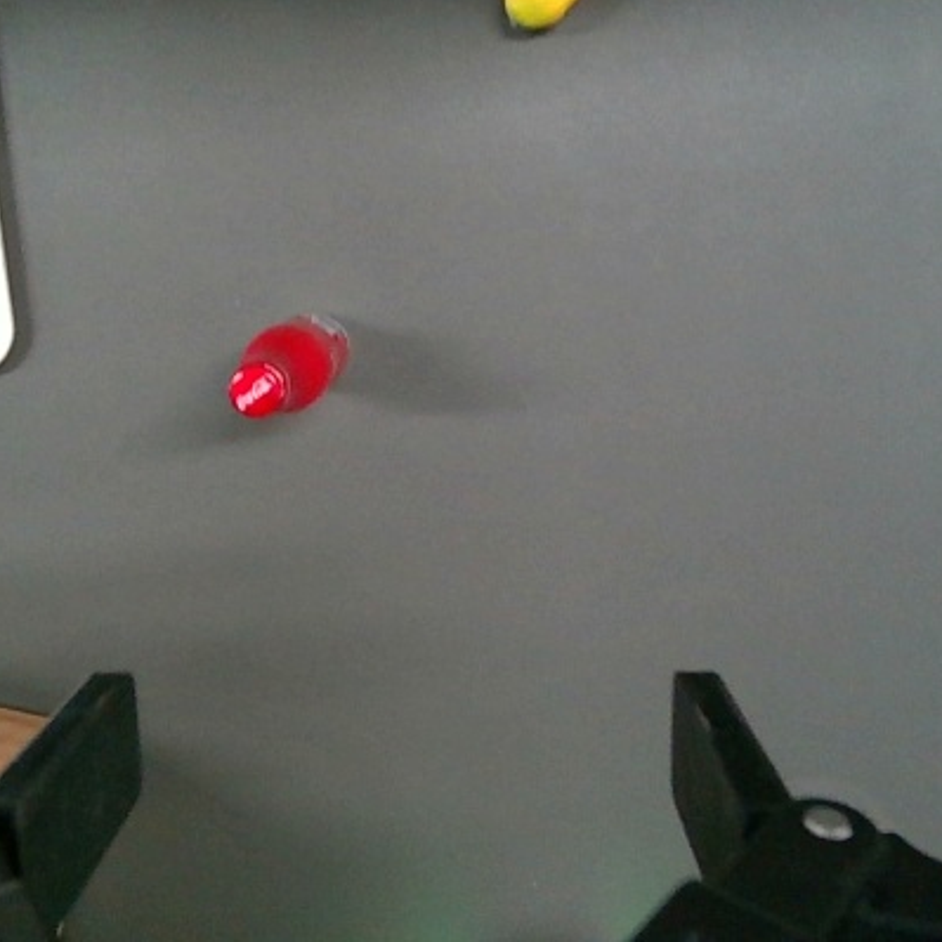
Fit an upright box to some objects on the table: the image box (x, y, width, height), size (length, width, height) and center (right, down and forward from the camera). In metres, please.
red bottle: [229, 314, 120, 104]; [0.050, 0.040, 0.174]; [-0.104, -0.067, 0.545] m

